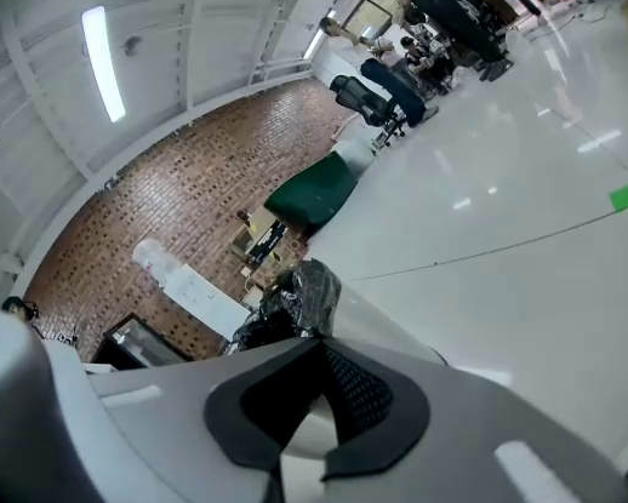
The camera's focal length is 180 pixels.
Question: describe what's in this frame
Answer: A tilted wide-angle view of a bright indoor workspace with a glossy pale floor, a brick wall, people near office chairs in the background, and gray and black gripper hardware up close.

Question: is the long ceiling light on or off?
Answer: Switched on

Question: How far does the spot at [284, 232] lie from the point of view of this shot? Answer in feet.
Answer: approximately 6.3 feet

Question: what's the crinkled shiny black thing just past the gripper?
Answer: It looks like black plastic sheeting or a plastic bag.

